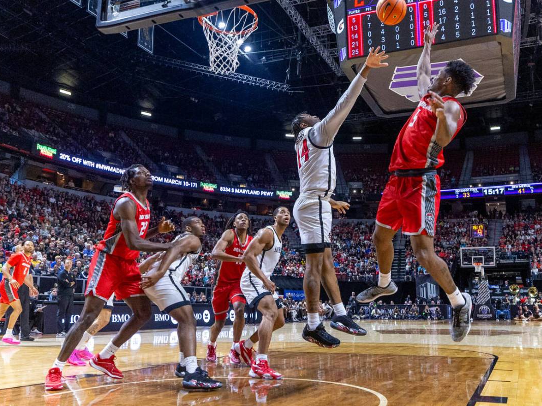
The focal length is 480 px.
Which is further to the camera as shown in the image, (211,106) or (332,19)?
(211,106)

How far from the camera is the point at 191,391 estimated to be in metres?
4.69

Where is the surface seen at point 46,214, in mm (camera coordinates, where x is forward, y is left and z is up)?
(21848, 10180, -541)

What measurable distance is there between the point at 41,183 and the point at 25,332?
1741 cm

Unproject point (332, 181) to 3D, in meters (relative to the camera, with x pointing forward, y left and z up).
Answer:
(4.91, -0.63, 0.22)

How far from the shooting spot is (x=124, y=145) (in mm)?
29964

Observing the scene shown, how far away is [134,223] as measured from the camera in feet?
16.1

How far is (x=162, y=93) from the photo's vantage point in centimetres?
2923

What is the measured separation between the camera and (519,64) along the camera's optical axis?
23.7 meters

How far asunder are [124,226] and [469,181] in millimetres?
31958

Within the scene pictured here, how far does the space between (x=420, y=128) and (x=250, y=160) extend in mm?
31295

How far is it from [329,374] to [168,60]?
2024 cm

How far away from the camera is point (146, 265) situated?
5.78 m

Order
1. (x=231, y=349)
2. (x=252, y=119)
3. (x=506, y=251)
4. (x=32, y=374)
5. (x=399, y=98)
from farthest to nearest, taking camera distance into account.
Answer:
(x=252, y=119) → (x=506, y=251) → (x=399, y=98) → (x=231, y=349) → (x=32, y=374)

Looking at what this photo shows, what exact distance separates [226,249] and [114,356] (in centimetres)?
226

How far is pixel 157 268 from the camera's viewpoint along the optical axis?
193 inches

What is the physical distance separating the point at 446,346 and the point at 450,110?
6.50 meters

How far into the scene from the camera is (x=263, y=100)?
98.6 ft

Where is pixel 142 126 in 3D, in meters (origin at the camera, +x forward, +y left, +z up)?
(32.41, 8.66, 5.19)

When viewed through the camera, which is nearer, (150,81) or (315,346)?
(315,346)

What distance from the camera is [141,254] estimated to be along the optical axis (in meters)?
19.9

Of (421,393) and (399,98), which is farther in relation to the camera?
(399,98)

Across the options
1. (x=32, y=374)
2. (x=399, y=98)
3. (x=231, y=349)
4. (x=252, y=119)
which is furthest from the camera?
(x=252, y=119)
